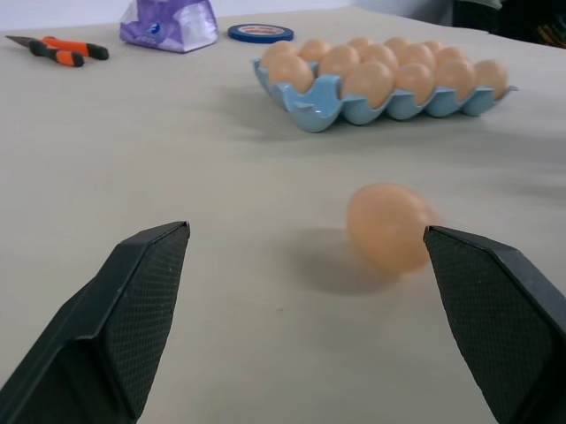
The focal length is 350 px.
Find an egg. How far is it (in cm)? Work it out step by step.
Pixel: (372, 81)
Edges: (348, 75), (392, 91)
Apparent size = √((392 − 348)² + (91 − 75)²) = 47 px
True size ≈ 3.9 cm
Distance from the camera = focal length × true size / apparent size = 350 × 3.9 / 47 = 29.0 cm
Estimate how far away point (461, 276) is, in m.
0.083
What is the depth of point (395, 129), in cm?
31.7
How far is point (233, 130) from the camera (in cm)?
29.7
